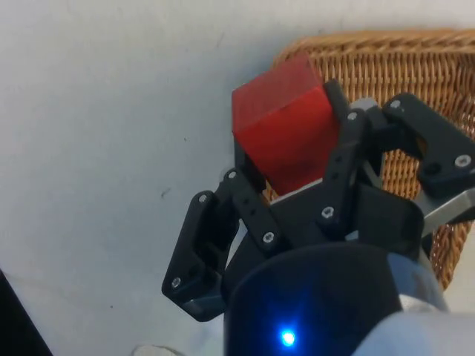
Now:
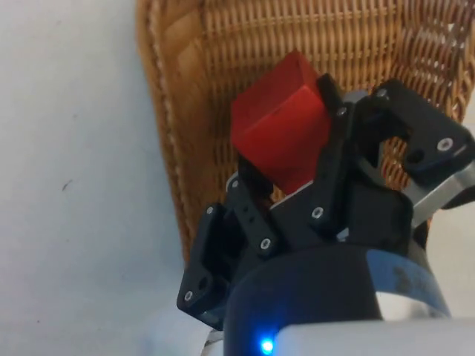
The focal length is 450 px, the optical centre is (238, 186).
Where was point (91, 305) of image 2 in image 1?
[160, 296]
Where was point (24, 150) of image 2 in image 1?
[139, 162]
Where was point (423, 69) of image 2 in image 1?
[469, 124]
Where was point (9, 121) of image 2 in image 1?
[133, 139]
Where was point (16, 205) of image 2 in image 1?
[120, 205]
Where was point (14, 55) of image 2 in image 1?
[150, 89]
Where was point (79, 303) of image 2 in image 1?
[150, 294]
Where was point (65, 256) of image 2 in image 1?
[149, 252]
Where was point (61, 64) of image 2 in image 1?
[184, 99]
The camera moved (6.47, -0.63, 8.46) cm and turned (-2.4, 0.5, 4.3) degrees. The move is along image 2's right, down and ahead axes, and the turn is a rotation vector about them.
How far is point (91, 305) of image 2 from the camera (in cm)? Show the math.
In image 1: (160, 296)
Lens distortion: small
With the camera's turn undone = (160, 296) rotated by (2.4, -0.5, -4.3) degrees = (164, 282)
Shift in x = 164 − 91 = 73 px
Pixels from centre = 164 − 238 = -74 px
Depth = (focal length × move right − pixels from centre × move ahead) / shift = (450 × 6.47 − (-74) × 8.46) / 73 = (2911.5 − (-626.04)) / 73 = 3537.54 / 73 = 48.5 cm
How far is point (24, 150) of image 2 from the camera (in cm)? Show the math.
In image 1: (139, 162)
Lens distortion: small
With the camera's turn undone = (139, 162) rotated by (2.4, -0.5, -4.3) degrees = (132, 151)
Shift in x = 132 − 24 = 108 px
Pixels from centre = 132 − 238 = -106 px
Depth = (focal length × move right − pixels from centre × move ahead) / shift = (450 × 6.47 − (-106) × 8.46) / 108 = (2911.5 − (-896.76)) / 108 = 3808.26 / 108 = 35.3 cm
